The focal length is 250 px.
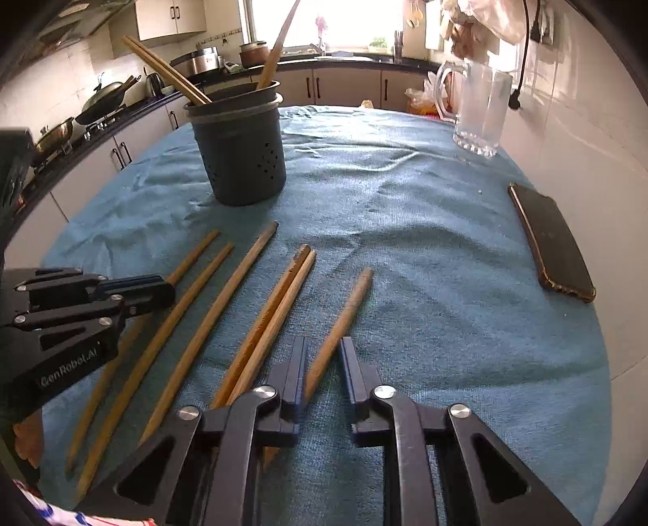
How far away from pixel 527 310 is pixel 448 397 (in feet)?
0.316

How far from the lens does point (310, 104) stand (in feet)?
3.800

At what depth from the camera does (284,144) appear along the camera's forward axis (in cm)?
29.7

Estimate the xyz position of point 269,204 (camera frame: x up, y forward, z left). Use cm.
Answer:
(6.7, 21.2, 4.5)

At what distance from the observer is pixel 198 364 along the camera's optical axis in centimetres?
12.5

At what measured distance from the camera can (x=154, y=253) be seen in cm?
18.3

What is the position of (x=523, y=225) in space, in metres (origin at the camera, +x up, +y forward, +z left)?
(0.056, 0.185, -0.207)

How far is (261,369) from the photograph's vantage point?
4.87 inches

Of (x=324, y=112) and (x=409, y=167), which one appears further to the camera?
(x=324, y=112)

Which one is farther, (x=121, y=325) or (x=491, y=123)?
(x=491, y=123)

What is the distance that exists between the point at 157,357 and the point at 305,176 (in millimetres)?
209

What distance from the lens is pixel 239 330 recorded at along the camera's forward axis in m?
0.138

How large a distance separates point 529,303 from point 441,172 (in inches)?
6.95

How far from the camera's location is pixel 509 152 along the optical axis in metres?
0.430

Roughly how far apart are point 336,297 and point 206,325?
0.080 metres

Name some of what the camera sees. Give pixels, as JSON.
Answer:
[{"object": "dark phone", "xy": [555, 242]}, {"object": "clear glass mug", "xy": [478, 109]}]

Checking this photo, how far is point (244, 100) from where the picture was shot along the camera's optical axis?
0.453 ft

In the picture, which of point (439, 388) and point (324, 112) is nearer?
point (439, 388)
